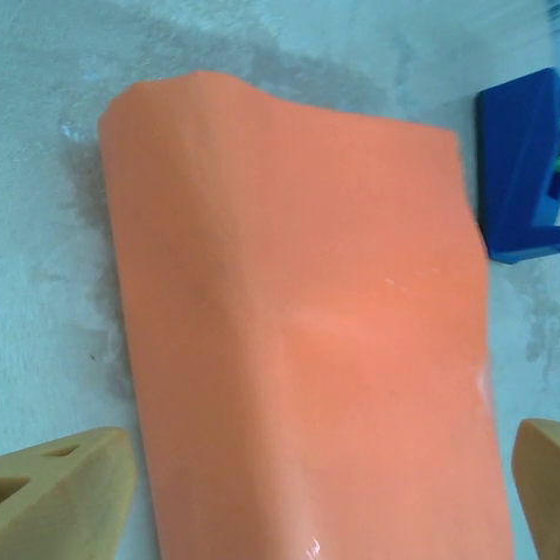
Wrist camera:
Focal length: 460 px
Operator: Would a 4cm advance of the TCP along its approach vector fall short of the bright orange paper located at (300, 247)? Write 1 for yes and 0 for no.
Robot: 1
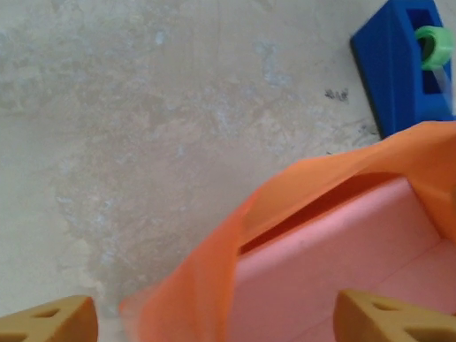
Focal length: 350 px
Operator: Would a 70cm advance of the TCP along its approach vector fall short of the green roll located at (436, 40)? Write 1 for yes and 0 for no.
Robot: 0
